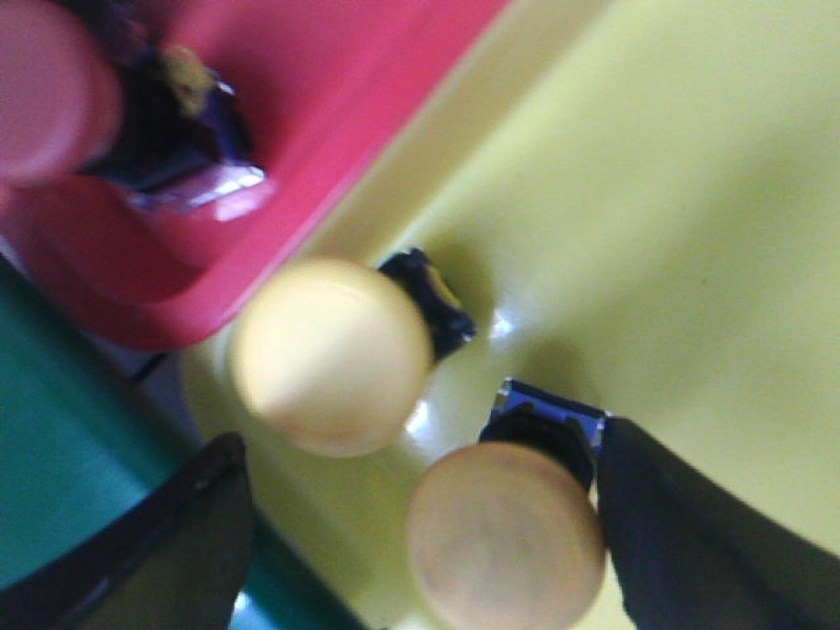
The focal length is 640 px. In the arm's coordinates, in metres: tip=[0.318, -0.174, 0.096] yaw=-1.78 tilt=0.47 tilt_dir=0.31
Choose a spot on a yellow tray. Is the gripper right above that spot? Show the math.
Yellow tray: pixel (683, 198)
Spot straight below the gripper: (428, 476)
Error right in the picture ≈ 0.057 m
Error up in the picture ≈ 0.060 m
Picture right, in the arm's axes = (cos(yaw), sin(yaw)) = (cos(-1.78), sin(-1.78)) = (-0.208, -0.978)
Picture up, in the arm's axes = (-sin(yaw), cos(yaw)) = (0.978, -0.208)
Move = error right × picture right + error up × picture up = 0.057 × (-0.208, -0.978) + 0.060 × (0.978, -0.208) = (0.047, -0.068) m
New position = tip + move = (0.318, -0.174) + (0.047, -0.068) = (0.365, -0.242) m
Distance to move = √(0.047² + (-0.068)²) = 0.083 m
Lined up (within 0.02 m)? 0.083 ≥ 0.02, so no
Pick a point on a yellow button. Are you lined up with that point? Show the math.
Yellow button: pixel (505, 536)
Spot straight below the gripper: (428, 476)
Error right in the picture ≈ 0.015 m
Error up in the picture ≈ -0.009 m
Picture right, in the arm's axes = (cos(yaw), sin(yaw)) = (cos(-1.78), sin(-1.78)) = (-0.208, -0.978)
Picture up, in the arm's axes = (-sin(yaw), cos(yaw)) = (0.978, -0.208)
Move = error right × picture right + error up × picture up = 0.015 × (-0.208, -0.978) + (-0.009) × (0.978, -0.208) = (-0.012, -0.013) m
New position = tip + move = (0.318, -0.174) + (-0.012, -0.013) = (0.306, -0.187) m
Distance to move = √((-0.012)² + (-0.013)²) = 0.018 m
Lined up (within 0.02 m)? 0.018 < 0.02, so yes
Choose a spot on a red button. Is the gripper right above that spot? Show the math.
Red button: pixel (46, 93)
Spot straight below the gripper: (428, 476)
Error right in the picture ≈ -0.073 m
Error up in the picture ≈ 0.076 m
Picture right, in the arm's axes = (cos(yaw), sin(yaw)) = (cos(-1.78), sin(-1.78)) = (-0.208, -0.978)
Picture up, in the arm's axes = (-sin(yaw), cos(yaw)) = (0.978, -0.208)
Move = error right × picture right + error up × picture up = -0.073 × (-0.208, -0.978) + 0.076 × (0.978, -0.208) = (0.090, 0.056) m
New position = tip + move = (0.318, -0.174) + (0.090, 0.056) = (0.408, -0.118) m
Distance to move = √(0.090² + 0.056²) = 0.106 m
Lined up (within 0.02 m)? 0.106 ≥ 0.02, so no
